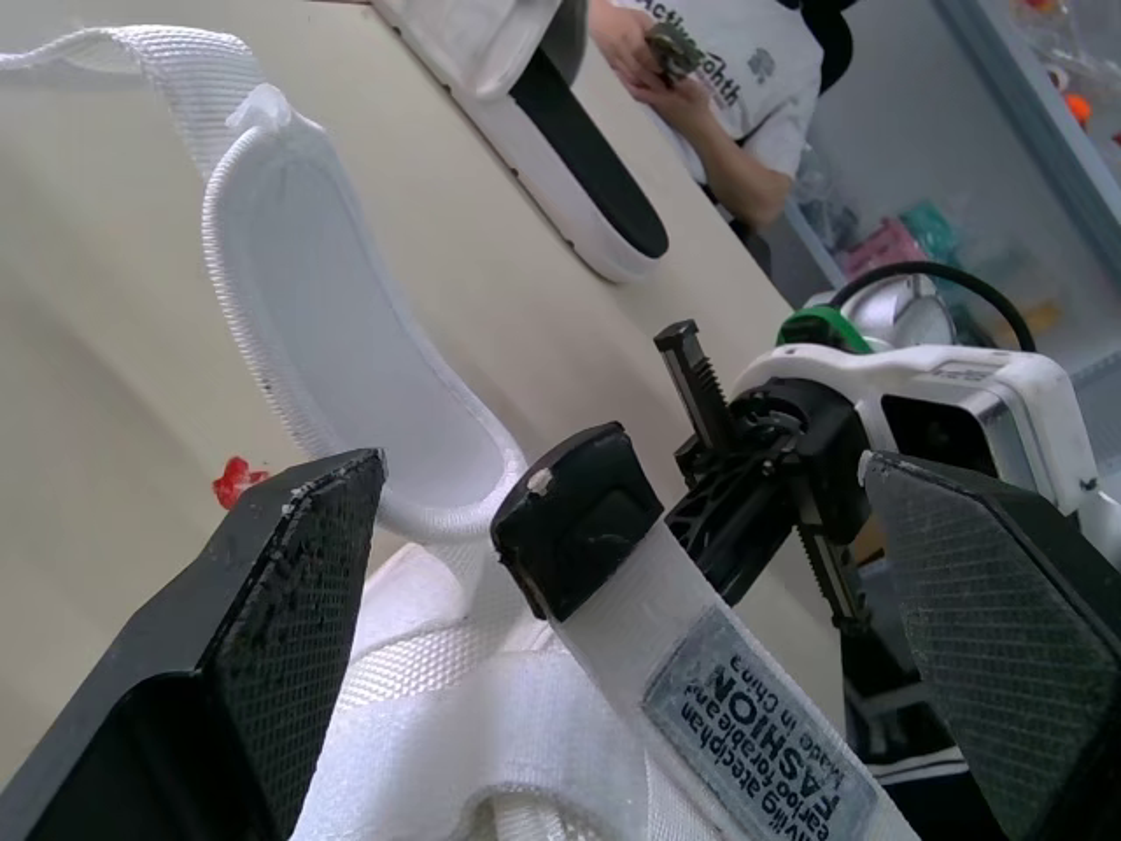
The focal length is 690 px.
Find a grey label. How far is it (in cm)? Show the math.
Pixel: (773, 766)
Endpoints: (711, 790), (805, 706)
Apparent size = √((805 − 711)² + (790 − 706)²) = 126 px
Real size ≈ 2.2 cm
Depth = focal length × real size ÷ apparent size = 690 × 2.2 ÷ 126 = 12.0 cm
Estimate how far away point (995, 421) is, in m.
0.179
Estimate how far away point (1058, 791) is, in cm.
6.3
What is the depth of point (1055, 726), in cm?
6.4
